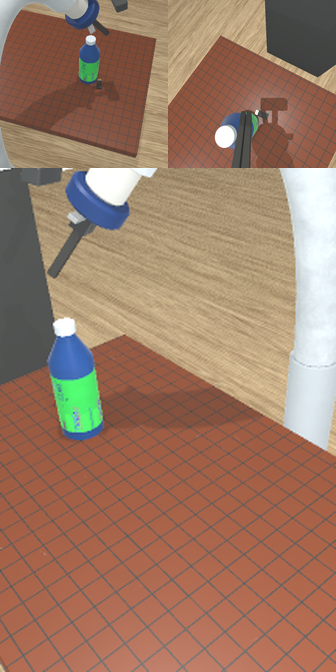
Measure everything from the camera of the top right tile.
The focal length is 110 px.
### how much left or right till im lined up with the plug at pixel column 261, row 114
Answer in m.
right: 0.031 metres

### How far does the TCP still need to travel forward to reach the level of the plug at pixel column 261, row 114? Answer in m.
about 0.173 metres

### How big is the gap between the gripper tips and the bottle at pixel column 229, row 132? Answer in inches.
about 2.6 inches

